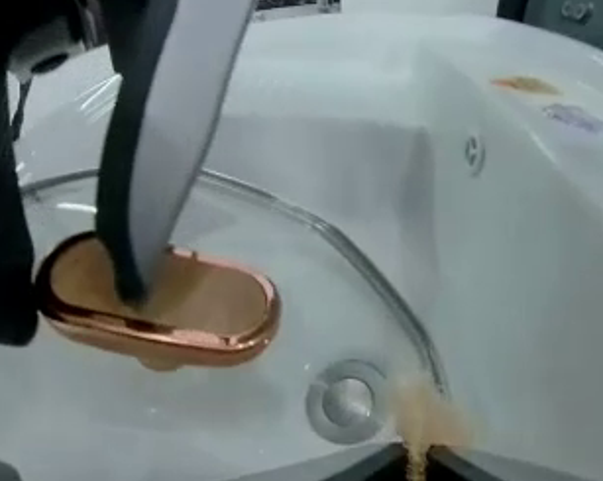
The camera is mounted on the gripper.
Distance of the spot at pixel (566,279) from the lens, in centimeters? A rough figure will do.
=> 7
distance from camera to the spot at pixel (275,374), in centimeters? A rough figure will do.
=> 21
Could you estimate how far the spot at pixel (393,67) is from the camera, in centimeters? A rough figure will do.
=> 35
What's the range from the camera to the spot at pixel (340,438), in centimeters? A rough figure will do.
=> 16
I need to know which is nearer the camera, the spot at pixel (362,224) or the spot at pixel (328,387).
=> spot at pixel (328,387)
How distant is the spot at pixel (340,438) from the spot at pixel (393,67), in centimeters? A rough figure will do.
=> 40
